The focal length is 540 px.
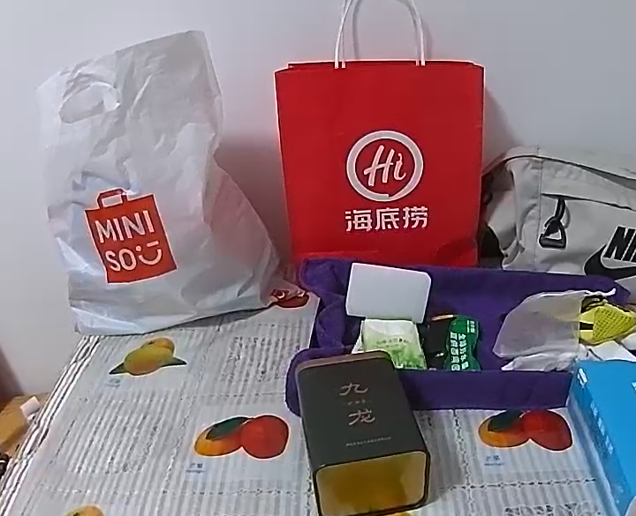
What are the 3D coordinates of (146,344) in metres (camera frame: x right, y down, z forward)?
(-0.199, 0.090, 0.600)

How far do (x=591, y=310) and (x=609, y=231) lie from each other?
0.15 m

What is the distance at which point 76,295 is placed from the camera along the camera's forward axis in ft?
2.03

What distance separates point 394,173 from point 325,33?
220 millimetres

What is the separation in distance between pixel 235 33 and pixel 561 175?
443 millimetres

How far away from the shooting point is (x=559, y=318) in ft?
1.65

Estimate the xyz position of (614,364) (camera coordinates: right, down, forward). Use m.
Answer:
(0.252, 0.081, 0.408)

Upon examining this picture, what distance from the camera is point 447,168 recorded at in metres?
0.62

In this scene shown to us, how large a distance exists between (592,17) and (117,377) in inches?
29.72

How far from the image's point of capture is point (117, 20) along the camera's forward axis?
25.50 inches

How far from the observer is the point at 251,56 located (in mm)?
677

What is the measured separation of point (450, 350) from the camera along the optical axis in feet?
1.72

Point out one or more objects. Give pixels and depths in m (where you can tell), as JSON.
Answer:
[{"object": "red paper bag", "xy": [382, 159], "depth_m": 0.612}, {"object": "white block", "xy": [387, 295], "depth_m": 0.556}, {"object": "grey Nike bag", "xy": [610, 235], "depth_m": 0.592}, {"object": "clear plastic bag", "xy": [537, 330]}, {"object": "green tissue packet", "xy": [391, 343]}, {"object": "dark green packet", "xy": [456, 343], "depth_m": 0.531}]

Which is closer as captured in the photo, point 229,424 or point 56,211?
point 229,424

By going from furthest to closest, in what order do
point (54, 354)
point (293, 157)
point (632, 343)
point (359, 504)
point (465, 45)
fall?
point (54, 354)
point (465, 45)
point (293, 157)
point (632, 343)
point (359, 504)

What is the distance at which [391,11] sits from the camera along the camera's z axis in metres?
0.66

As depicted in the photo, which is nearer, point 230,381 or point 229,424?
point 229,424

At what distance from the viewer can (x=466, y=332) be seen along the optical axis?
0.55m
